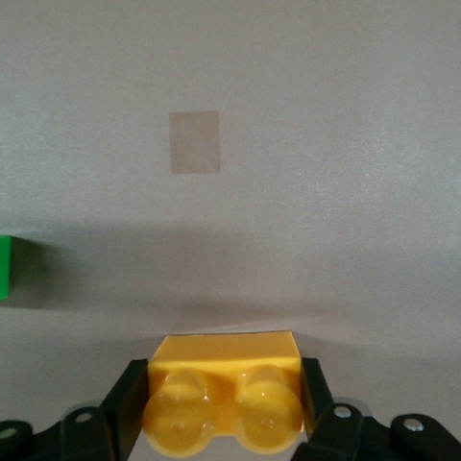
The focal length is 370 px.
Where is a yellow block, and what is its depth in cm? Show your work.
Position in the image: (217, 384)
Endpoints: (219, 335), (223, 434)
Span in pixels = √((223 - 219)² + (434 - 335)²) = 99 px
Actual span ≈ 4.2 cm
Depth = focal length · actual span / span in pixels = 370 · 4.2 / 99 = 15.7 cm
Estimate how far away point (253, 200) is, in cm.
17.8
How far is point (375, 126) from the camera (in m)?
0.178
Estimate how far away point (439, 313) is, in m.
0.183
